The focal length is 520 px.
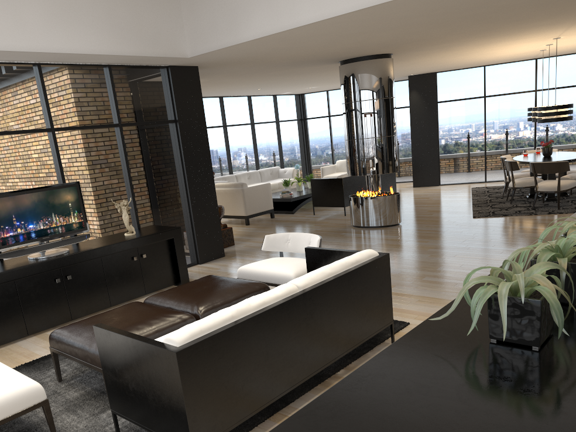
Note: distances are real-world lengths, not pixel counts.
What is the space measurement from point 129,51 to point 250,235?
4124 mm

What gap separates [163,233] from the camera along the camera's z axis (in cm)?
620

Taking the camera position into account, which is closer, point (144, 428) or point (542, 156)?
point (144, 428)

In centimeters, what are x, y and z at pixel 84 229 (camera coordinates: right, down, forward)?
(-226, 15, 577)

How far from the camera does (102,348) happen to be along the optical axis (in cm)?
298

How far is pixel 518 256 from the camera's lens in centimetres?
234

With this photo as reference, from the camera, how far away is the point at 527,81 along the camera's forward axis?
12.3 meters

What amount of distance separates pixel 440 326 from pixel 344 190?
28.4ft

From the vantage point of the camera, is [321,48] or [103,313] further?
[321,48]

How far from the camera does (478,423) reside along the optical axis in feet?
3.57

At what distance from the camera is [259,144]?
46.4 feet

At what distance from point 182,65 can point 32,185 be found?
259 cm

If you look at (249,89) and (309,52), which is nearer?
(309,52)

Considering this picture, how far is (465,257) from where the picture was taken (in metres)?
6.35

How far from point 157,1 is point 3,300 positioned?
12.3 ft

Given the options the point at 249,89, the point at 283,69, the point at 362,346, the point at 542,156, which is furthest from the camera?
the point at 249,89

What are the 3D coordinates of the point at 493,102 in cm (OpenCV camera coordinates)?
(488, -268, 1261)

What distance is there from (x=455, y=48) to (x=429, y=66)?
8.43ft

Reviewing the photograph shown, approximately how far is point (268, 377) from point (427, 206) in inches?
317

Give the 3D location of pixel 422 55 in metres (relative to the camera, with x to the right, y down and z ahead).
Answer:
(2.31, -2.73, 9.18)

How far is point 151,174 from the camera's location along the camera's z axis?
6993mm

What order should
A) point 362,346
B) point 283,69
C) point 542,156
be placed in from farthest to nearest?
point 542,156 > point 283,69 > point 362,346

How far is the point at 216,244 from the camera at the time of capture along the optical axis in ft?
25.3
